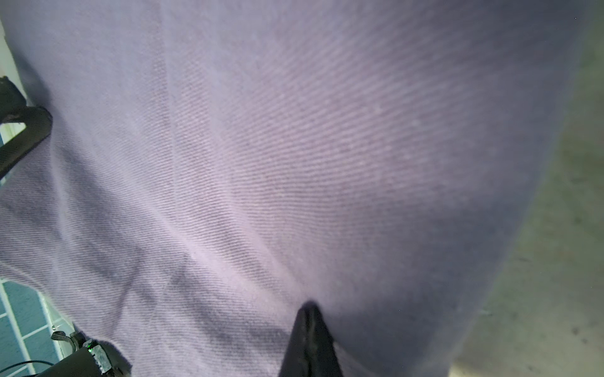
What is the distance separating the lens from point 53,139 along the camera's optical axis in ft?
0.423

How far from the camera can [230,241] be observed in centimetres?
9.6

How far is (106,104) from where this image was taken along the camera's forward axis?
4.00 inches

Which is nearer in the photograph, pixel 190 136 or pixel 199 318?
pixel 190 136

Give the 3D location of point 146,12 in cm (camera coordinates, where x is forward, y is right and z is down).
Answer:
(7.7, -5.7, -6.1)

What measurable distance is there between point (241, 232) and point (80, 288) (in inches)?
4.83

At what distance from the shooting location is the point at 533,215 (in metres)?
0.063

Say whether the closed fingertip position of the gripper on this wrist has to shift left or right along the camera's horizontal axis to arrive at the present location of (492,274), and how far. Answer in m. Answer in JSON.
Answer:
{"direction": "right", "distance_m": 0.062}

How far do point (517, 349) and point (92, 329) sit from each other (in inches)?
8.33

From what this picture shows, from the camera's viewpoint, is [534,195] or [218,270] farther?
[218,270]

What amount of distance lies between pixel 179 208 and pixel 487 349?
0.440 feet

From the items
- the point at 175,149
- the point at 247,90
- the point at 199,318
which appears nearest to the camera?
the point at 247,90

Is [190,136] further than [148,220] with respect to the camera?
No

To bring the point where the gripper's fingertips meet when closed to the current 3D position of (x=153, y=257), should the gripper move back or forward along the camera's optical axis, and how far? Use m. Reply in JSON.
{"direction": "forward", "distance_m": 0.023}

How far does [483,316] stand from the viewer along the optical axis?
75 mm

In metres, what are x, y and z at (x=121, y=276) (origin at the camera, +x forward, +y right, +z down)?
(0.125, -0.107, 0.046)

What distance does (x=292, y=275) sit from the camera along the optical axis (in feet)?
0.301

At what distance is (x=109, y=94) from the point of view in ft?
0.325

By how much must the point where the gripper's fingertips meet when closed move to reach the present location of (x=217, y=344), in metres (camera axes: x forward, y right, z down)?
(0.015, -0.045, 0.023)

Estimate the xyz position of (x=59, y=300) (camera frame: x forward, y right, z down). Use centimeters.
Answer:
(13.3, -15.4, 6.3)

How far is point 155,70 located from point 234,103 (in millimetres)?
43

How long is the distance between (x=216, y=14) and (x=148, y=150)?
0.208 feet

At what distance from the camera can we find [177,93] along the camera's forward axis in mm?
78

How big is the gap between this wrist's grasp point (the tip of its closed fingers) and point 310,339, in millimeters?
22

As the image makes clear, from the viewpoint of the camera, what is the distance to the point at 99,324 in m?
0.128

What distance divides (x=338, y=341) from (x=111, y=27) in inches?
6.06

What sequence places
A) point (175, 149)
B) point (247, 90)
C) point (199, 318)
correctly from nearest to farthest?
point (247, 90), point (175, 149), point (199, 318)
